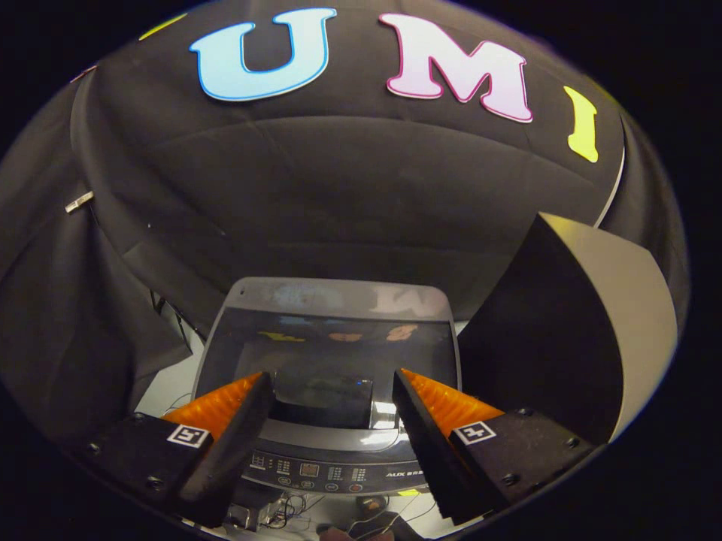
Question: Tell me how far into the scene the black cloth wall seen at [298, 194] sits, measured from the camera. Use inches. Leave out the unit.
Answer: 21.3

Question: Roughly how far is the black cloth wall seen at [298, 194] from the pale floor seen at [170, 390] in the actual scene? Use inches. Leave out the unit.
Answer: 47.1

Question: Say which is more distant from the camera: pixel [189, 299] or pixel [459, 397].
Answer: pixel [189, 299]

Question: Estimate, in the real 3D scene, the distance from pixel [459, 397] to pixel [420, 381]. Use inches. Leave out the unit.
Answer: 1.2

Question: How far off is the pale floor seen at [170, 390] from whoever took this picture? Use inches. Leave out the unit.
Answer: 31.2

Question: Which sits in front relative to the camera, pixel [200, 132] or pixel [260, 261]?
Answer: pixel [200, 132]

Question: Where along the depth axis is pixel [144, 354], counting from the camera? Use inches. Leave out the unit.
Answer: 28.8

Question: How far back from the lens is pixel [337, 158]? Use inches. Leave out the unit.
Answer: 18.8

